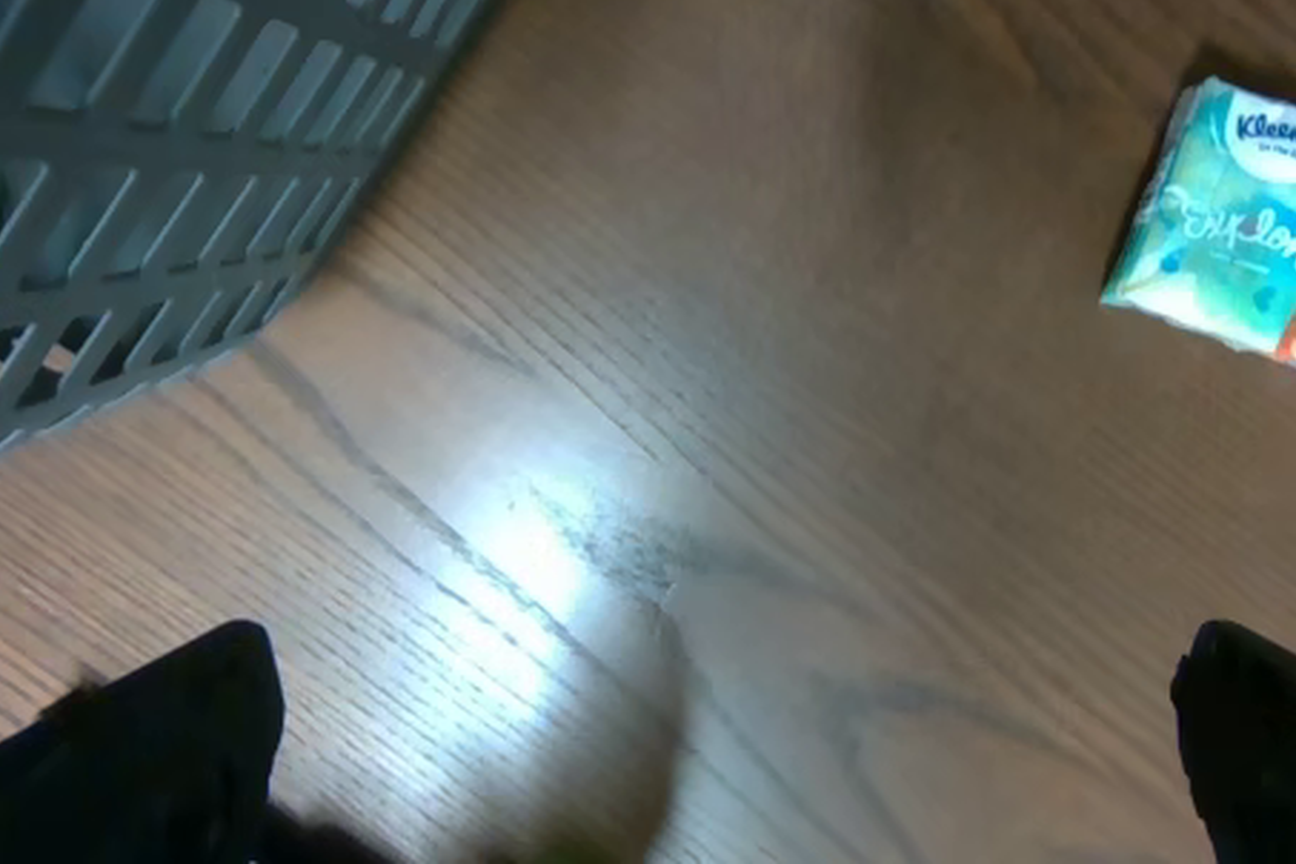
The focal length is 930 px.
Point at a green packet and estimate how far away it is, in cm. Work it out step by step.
Pixel: (1223, 253)
Edge pixels: (1195, 329), (1277, 100)
Span in pixels = sqrt((1277 - 1195)^2 + (329 - 100)^2) = 243 px
Actual span ≈ 7.3 cm
Distance from the camera = focal length * actual span / span in pixels = 930 * 7.3 / 243 = 27.9 cm
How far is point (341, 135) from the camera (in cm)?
26.5
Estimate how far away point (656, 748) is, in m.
0.34
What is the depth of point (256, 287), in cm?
28.2
